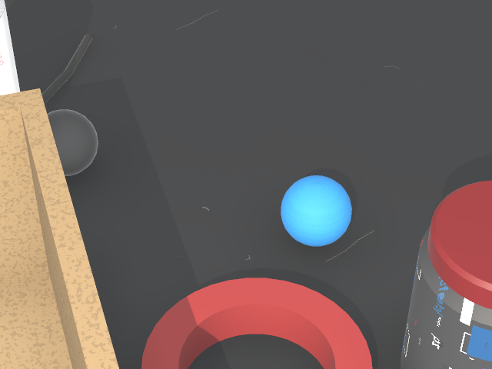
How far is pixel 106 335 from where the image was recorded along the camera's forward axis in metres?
0.41

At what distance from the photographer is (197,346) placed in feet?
1.81

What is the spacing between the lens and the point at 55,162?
485 mm

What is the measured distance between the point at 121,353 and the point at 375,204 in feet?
0.59

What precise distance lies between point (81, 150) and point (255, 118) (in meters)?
0.12

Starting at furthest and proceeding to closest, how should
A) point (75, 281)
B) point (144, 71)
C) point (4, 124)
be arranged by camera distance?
point (144, 71)
point (4, 124)
point (75, 281)

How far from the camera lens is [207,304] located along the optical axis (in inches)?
21.65

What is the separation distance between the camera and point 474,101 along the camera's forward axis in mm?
710

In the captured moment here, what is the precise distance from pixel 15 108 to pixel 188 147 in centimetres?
17.7

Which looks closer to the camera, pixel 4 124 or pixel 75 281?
pixel 75 281

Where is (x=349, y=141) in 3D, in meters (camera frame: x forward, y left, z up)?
(0.680, -0.065, 0.027)

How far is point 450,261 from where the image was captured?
46.2cm

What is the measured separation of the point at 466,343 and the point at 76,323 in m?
0.17

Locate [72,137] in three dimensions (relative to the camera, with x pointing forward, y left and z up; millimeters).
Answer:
(628, 101, 27)

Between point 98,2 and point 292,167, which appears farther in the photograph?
point 98,2

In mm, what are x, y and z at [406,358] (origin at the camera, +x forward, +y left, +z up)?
(528, -78, -85)

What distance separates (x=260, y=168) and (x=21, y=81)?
180mm

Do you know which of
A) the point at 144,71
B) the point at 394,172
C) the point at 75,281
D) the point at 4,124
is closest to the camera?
the point at 75,281

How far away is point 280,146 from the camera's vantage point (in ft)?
2.22

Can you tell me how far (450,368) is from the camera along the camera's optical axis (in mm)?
491

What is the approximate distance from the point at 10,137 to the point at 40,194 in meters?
0.05

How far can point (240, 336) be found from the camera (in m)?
0.57

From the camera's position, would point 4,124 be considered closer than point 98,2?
Yes
